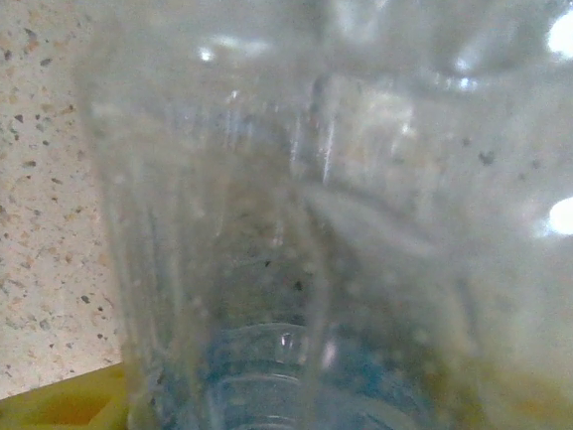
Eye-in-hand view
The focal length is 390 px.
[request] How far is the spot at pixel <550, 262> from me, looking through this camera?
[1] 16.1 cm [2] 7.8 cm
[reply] [2] 7.8 cm
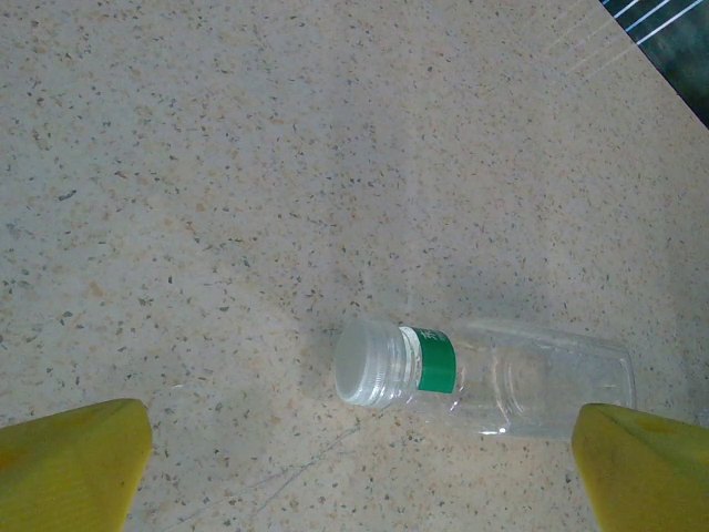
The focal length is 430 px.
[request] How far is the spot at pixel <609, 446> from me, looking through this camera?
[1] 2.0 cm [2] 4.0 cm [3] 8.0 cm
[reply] [3] 8.0 cm
